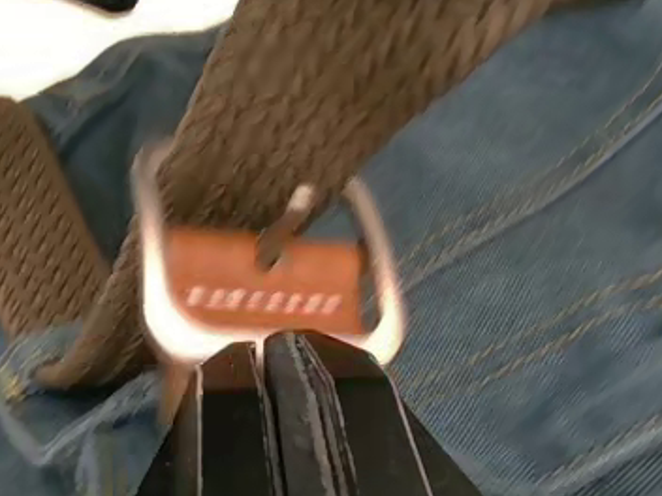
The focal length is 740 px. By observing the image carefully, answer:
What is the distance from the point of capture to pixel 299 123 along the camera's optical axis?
10.5 centimetres

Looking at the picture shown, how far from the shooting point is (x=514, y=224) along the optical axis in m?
0.22

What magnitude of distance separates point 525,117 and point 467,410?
10.7 cm

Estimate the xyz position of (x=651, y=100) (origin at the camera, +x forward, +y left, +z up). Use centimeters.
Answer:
(24.4, -9.7, 4.5)

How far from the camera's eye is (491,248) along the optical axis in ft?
0.71

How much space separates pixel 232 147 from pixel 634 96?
0.18m

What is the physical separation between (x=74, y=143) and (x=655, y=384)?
19.4 centimetres

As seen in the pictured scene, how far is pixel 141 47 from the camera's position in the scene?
29.0 centimetres

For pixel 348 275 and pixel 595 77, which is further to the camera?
pixel 595 77

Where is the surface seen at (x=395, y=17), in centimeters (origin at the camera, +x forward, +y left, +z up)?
(9.9, -0.8, 2.9)

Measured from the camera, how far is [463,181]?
0.763 ft

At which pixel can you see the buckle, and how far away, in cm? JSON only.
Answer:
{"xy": [267, 282], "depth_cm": 11.5}

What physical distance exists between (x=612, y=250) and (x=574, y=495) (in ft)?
0.24

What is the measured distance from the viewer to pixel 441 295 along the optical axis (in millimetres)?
206

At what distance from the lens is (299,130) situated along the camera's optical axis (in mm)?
106

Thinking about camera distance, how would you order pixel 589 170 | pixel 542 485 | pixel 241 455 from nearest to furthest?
1. pixel 241 455
2. pixel 542 485
3. pixel 589 170

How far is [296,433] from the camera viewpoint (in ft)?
0.22

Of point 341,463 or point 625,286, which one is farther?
point 625,286
